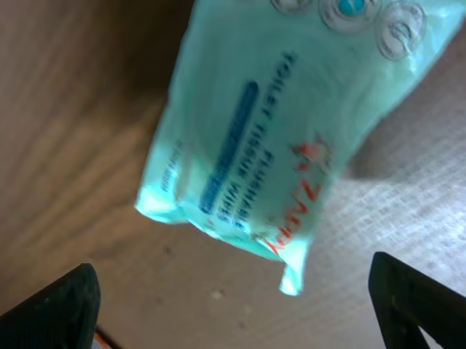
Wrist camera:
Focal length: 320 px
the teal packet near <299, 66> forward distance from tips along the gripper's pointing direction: 2cm
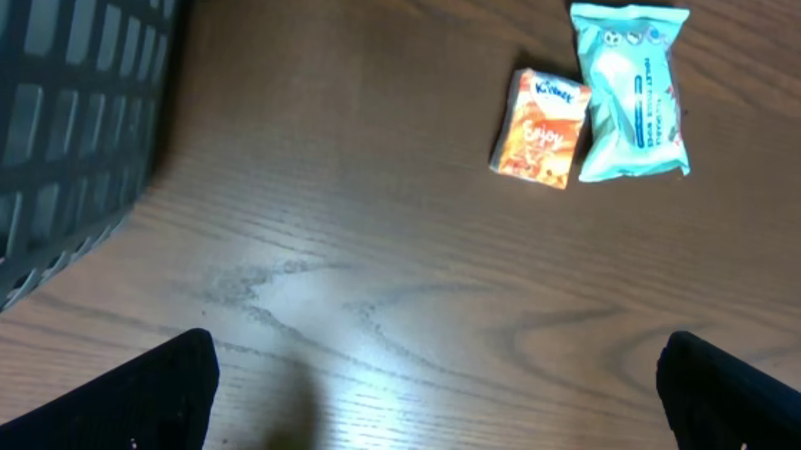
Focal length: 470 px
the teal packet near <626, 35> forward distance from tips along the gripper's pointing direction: 25cm
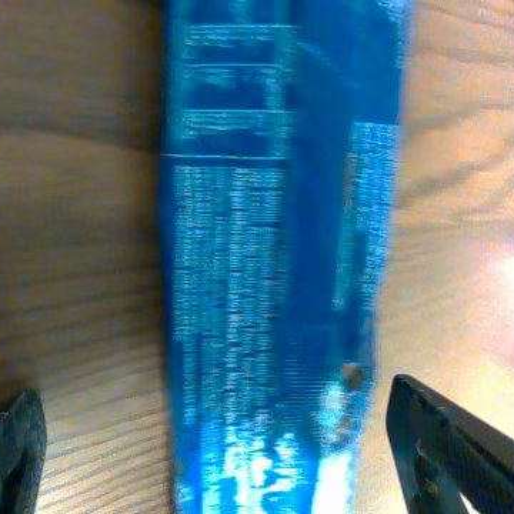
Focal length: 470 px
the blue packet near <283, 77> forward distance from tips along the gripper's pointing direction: 2cm
